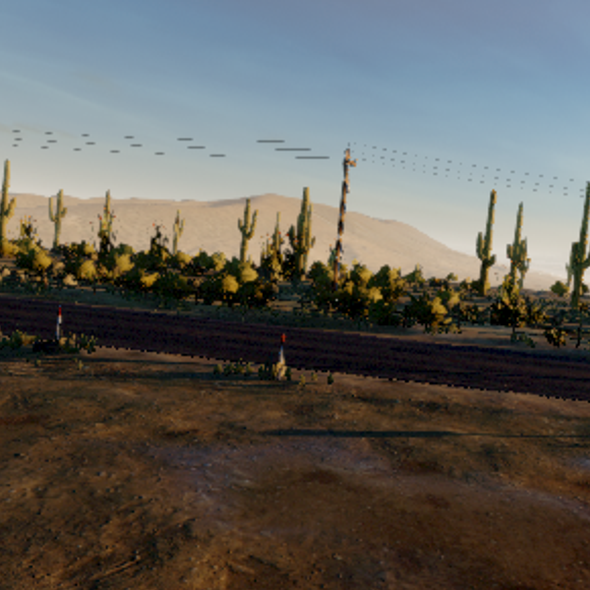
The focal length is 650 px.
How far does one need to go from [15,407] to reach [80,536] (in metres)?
6.13

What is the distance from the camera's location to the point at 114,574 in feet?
23.8

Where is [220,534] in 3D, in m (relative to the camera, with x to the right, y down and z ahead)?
(-0.80, 2.89, 8.19)

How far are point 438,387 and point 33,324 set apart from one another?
44.4ft

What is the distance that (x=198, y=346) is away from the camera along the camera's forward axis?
2069 cm

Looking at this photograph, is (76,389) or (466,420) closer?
(466,420)

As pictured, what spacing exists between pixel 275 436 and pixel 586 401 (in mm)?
8693

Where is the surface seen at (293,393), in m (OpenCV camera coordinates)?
(0.11, 2.29, 15.33)

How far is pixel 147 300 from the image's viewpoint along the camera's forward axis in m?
32.8

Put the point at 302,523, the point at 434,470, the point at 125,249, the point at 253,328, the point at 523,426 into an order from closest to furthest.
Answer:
the point at 302,523
the point at 434,470
the point at 523,426
the point at 253,328
the point at 125,249

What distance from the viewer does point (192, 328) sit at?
24.8m

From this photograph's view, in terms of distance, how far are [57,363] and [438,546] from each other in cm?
1234

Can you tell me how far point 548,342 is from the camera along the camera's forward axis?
2732 centimetres

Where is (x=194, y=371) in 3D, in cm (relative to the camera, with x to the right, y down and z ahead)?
(-232, 194, 1726)

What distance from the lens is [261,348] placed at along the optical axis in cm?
2096

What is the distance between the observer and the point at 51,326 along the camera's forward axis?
22925 millimetres

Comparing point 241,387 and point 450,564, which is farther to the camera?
point 241,387

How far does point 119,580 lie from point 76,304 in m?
24.9

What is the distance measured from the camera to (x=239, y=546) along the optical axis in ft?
25.8

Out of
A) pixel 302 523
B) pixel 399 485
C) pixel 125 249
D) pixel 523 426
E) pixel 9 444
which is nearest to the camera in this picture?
pixel 302 523

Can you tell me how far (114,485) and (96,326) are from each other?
47.9ft

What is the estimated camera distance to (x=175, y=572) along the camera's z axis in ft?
23.8

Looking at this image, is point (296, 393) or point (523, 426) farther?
point (296, 393)
